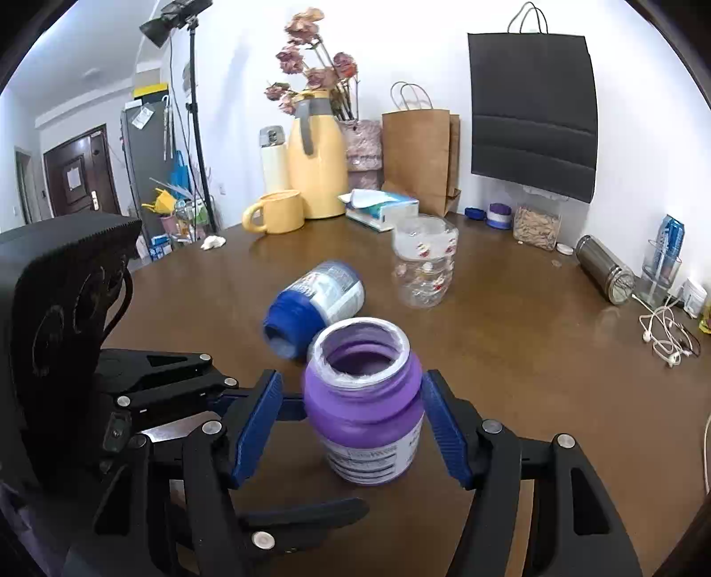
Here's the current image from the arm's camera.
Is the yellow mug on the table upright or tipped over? The yellow mug is upright.
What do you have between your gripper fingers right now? A purple bottle with a white label is between my gripper fingers.
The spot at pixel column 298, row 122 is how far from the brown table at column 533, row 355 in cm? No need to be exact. About 62 centimetres.
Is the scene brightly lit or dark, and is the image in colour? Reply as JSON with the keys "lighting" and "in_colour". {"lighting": "bright", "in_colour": true}
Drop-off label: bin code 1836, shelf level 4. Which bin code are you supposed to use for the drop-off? The bin code for the drop-off is 1836.
